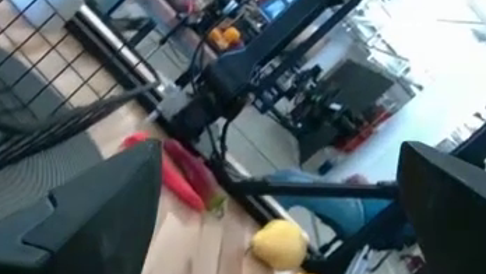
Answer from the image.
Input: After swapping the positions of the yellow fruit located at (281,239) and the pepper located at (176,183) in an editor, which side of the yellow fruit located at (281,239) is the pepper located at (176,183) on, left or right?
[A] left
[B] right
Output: [B]
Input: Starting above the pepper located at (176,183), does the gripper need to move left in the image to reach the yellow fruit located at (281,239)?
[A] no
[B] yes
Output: [A]
